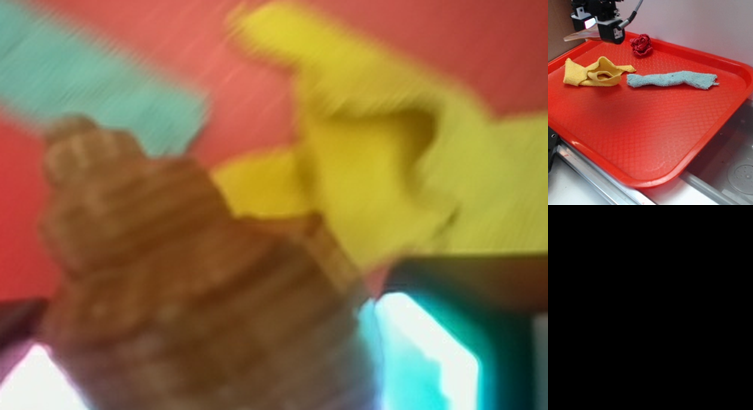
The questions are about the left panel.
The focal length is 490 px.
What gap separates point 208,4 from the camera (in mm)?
154

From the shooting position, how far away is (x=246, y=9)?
155mm

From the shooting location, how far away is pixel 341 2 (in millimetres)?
160

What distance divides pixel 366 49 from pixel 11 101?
118 mm

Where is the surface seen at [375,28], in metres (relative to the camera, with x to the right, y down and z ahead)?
(0.035, -0.059, 0.163)

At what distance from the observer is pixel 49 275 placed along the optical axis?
16.5cm

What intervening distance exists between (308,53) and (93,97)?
7.1 centimetres

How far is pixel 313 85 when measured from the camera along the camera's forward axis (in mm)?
153

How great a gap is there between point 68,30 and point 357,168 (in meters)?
0.101

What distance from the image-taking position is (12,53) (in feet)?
0.478

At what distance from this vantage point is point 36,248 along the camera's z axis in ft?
0.532

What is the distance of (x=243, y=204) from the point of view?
6.12 inches

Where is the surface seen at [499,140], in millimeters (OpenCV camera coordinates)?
(73, -21, 162)

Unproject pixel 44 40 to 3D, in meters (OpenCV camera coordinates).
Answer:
(-0.072, -0.052, 0.146)

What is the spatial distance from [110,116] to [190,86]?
0.027 metres

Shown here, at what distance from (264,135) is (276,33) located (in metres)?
0.034

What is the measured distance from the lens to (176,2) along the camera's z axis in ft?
0.502

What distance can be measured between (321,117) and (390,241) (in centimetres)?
4.3
